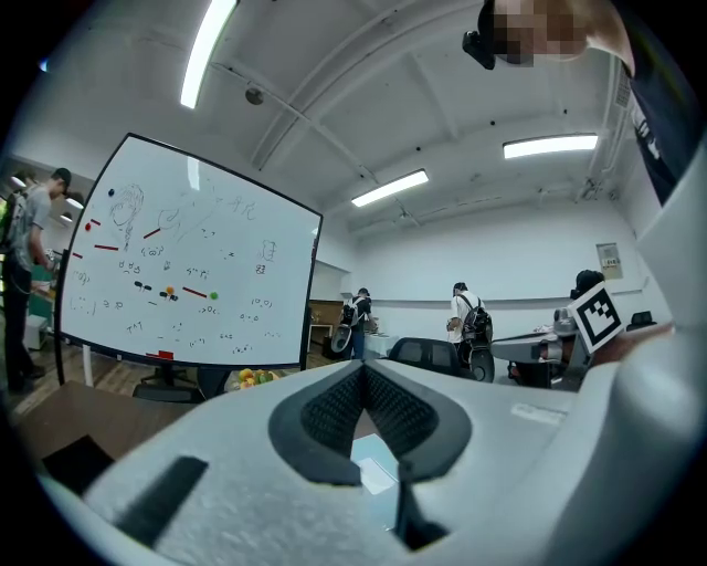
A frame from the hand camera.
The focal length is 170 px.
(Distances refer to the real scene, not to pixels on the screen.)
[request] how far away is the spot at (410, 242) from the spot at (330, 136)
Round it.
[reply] About 2.5 m, straight-line.
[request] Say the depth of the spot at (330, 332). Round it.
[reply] About 4.5 m from the camera.
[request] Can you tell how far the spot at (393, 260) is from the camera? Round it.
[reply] It's roughly 3.7 m from the lens.
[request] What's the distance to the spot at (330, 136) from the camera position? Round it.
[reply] The camera is 1.9 m from the spot at (330, 136).
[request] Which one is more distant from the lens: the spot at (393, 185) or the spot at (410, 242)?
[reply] Looks like the spot at (410, 242).
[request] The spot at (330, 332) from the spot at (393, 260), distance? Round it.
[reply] Around 2.6 m, point to point.
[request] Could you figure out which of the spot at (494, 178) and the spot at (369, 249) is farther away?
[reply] It would be the spot at (369, 249).
